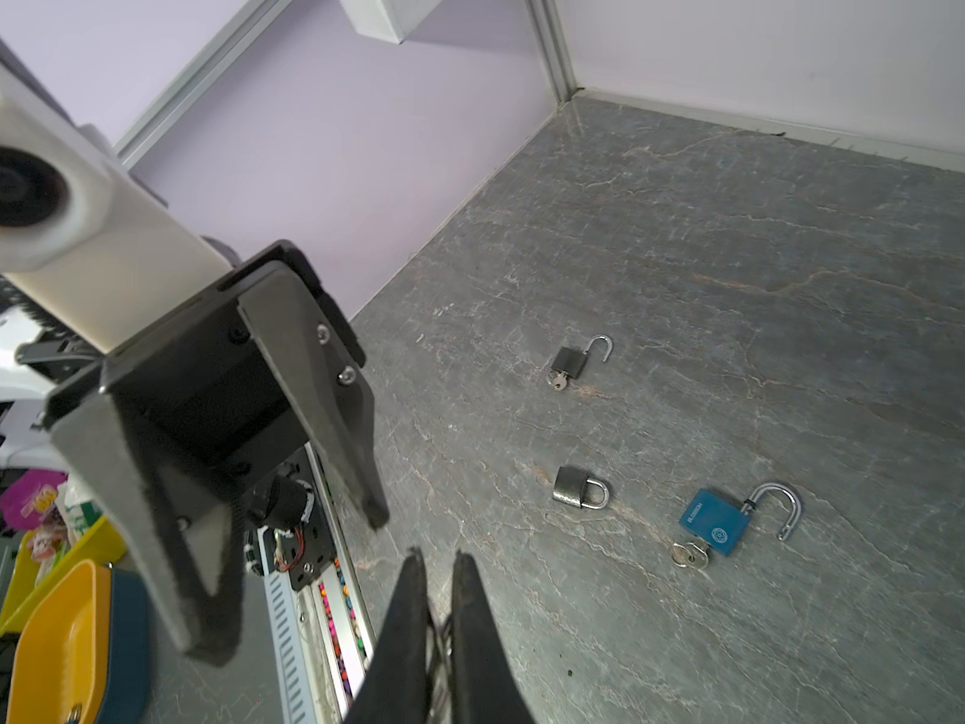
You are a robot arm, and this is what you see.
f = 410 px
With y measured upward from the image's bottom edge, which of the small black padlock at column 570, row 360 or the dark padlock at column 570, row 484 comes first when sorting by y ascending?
the dark padlock
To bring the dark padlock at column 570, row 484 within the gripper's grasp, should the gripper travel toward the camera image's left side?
no
